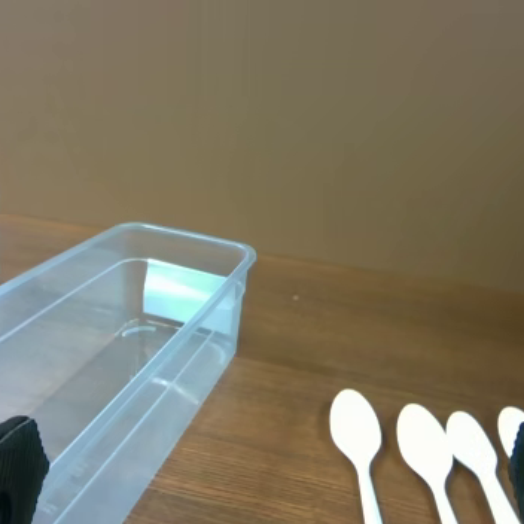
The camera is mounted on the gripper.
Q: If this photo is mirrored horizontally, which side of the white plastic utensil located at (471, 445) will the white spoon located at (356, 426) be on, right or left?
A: right
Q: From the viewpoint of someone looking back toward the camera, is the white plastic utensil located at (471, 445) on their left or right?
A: left
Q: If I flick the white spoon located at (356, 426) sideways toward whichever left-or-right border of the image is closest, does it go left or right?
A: right
